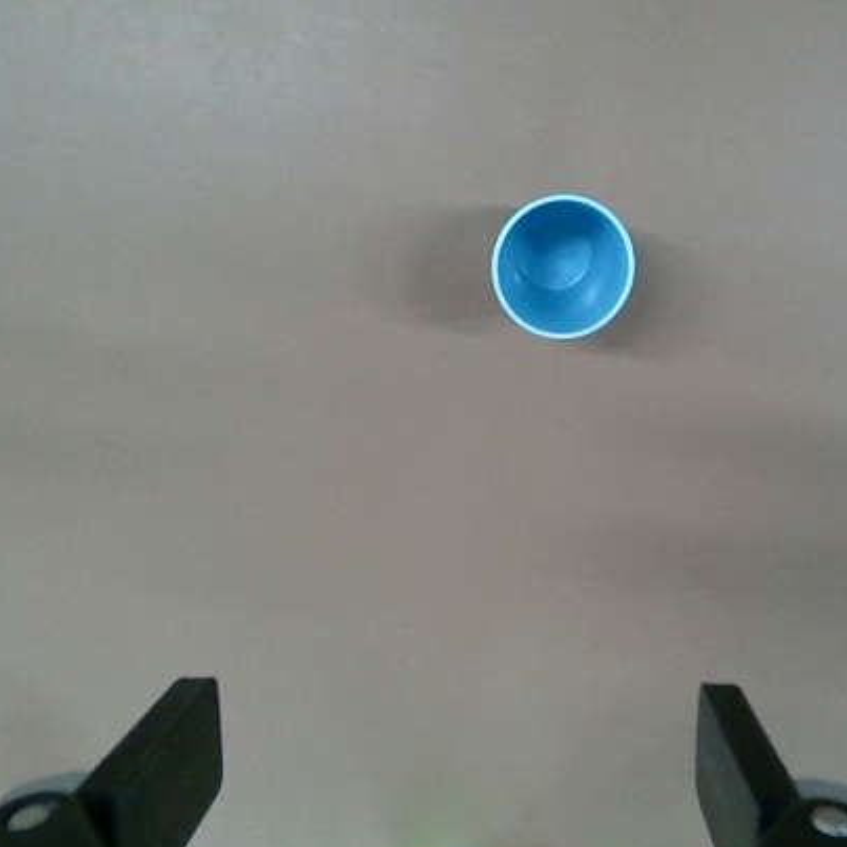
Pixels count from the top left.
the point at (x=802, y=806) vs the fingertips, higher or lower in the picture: lower
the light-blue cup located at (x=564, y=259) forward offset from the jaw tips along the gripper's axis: 39.9 cm
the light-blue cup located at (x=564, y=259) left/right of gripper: right
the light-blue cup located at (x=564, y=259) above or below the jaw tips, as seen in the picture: above
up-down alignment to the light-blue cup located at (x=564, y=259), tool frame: up 11.2 cm
